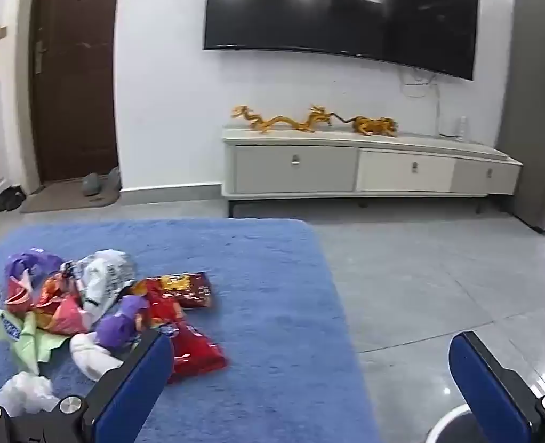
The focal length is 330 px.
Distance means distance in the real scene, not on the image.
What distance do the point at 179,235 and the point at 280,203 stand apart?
1359 millimetres

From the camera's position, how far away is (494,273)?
48.41 inches

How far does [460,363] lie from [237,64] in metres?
1.72

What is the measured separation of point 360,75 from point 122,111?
1312mm

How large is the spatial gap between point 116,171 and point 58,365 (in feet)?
6.49

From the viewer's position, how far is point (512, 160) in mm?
1702

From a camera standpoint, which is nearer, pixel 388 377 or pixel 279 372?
pixel 279 372

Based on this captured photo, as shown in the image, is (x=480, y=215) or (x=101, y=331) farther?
(x=480, y=215)

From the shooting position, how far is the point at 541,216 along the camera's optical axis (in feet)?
5.10

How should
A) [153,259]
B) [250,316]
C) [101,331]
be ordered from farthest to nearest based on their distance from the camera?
1. [153,259]
2. [250,316]
3. [101,331]

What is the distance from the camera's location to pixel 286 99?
1667 mm

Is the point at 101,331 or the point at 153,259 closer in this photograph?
the point at 101,331

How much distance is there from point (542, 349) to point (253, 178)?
141.2 centimetres

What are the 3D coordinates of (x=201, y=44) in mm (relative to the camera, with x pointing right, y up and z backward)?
(-383, 906, -1483)

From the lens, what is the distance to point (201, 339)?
0.26m

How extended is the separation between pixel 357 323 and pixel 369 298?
0.15 metres

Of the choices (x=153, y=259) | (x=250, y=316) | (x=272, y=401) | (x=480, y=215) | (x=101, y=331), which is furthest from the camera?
(x=480, y=215)

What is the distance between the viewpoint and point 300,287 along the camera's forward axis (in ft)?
1.24

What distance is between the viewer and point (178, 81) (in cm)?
155.8

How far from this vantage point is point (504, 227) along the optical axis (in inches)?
66.20

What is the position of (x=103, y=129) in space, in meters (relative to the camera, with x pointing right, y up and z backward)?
(-1.269, 0.689, -2.149)

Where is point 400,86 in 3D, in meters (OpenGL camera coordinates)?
(0.722, 0.801, -1.699)

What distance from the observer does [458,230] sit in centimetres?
159.8
